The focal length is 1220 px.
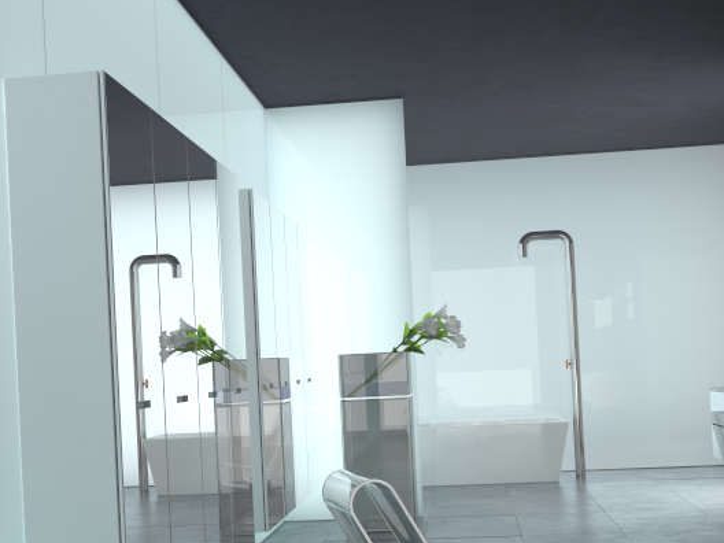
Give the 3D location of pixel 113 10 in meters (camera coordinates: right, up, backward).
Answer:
(-1.28, 1.34, -6.29)

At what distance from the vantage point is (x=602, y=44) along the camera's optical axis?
965 centimetres

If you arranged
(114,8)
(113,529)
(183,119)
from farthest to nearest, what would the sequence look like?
(183,119) > (114,8) > (113,529)

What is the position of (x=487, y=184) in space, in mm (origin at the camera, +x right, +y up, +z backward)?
(1503, 1039, -14818)

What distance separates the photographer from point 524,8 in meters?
8.54

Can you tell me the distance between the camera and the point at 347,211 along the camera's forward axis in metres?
11.1

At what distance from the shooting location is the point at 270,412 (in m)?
8.06

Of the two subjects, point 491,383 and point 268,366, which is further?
point 491,383

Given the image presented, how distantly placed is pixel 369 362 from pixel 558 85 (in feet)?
10.0

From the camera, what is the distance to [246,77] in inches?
394

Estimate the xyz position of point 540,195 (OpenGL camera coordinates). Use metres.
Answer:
(2.13, 0.90, -14.76)

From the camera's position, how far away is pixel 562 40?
9.45 meters

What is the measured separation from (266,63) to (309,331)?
227cm

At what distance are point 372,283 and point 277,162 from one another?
140cm

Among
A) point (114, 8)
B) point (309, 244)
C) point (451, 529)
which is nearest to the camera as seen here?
point (114, 8)

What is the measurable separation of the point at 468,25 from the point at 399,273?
279 centimetres

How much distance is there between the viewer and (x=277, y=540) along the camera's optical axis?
32.0 ft

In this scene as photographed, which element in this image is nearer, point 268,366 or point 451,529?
point 268,366

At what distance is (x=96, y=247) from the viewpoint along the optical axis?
4581 mm

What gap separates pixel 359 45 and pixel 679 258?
669cm

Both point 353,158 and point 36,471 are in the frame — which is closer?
point 36,471

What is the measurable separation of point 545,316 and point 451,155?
7.27 ft

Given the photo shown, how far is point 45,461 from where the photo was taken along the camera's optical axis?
4.54 metres
